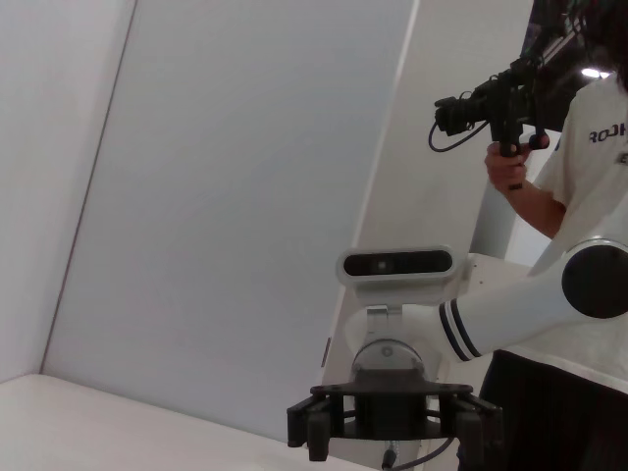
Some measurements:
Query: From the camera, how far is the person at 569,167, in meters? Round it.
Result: 1.09 m
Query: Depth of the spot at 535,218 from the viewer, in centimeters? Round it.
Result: 109 cm
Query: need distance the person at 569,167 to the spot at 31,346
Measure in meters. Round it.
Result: 0.93 m
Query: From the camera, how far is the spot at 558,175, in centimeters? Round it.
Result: 110 cm
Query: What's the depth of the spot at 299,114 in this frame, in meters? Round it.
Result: 0.83 m
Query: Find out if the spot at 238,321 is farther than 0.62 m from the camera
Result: yes
